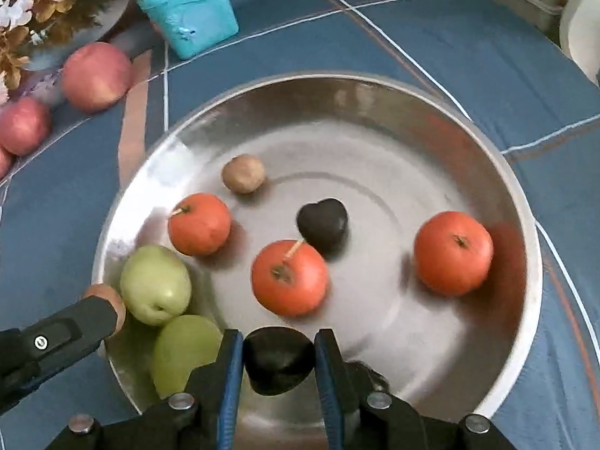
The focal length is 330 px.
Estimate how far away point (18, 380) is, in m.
0.081
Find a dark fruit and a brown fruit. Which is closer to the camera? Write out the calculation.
Dark fruit: pixel (322, 223), depth: about 16.2 cm
Brown fruit: pixel (242, 173), depth: about 18.8 cm
Comparison: 16.2 < 18.8
Closer: dark fruit
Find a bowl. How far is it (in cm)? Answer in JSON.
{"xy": [384, 111], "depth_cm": 17.8}
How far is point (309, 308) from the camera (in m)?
0.149
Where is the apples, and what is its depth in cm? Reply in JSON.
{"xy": [97, 76], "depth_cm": 25.3}
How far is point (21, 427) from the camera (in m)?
0.180
